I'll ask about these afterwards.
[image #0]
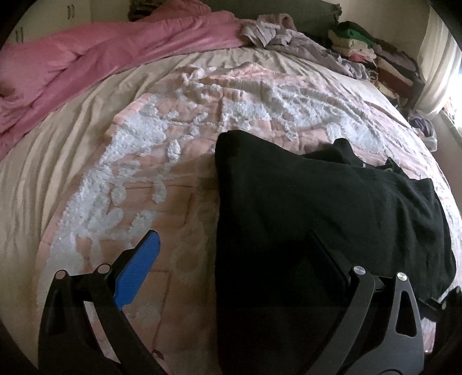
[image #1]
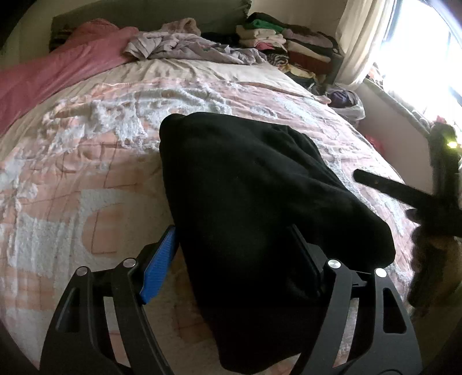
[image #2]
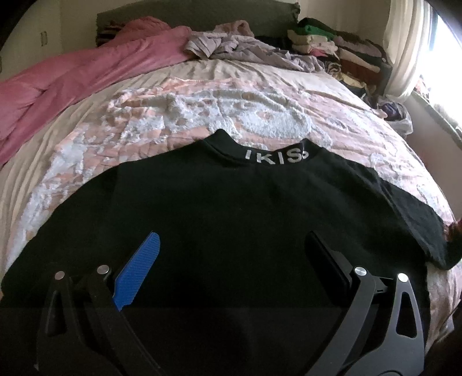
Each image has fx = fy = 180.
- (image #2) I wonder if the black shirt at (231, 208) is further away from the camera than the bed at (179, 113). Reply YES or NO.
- NO
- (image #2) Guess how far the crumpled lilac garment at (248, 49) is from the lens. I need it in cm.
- 66.4 cm.
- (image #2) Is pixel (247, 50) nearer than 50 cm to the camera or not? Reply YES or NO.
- NO
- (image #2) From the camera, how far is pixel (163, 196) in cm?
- I'd estimate 15.9 cm.
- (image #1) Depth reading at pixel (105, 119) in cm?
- 24.0 cm or so.
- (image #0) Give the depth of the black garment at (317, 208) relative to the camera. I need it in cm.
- Its depth is about 12.2 cm.
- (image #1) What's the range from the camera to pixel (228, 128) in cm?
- 15.7 cm from the camera.
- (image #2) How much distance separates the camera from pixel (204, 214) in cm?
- I'd estimate 15.3 cm.
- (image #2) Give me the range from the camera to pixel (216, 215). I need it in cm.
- About 15.3 cm.
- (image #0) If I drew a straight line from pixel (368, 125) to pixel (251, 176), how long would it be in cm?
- 35.1 cm
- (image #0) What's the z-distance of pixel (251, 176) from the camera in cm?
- Maybe 13.0 cm.
